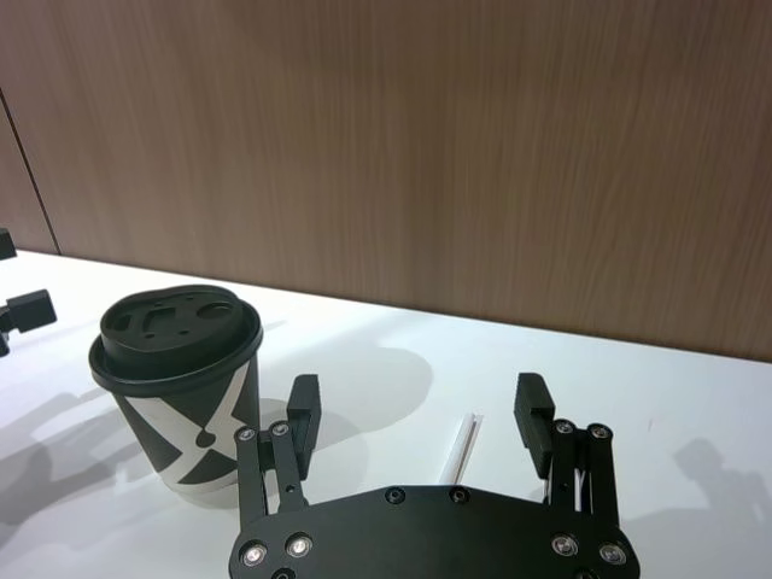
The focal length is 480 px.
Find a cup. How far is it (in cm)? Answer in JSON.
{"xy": [181, 385], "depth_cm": 23.2}
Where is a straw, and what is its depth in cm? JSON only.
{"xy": [465, 440], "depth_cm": 31.6}
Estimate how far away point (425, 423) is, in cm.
33.1
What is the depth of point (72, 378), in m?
0.387
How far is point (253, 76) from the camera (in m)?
0.413
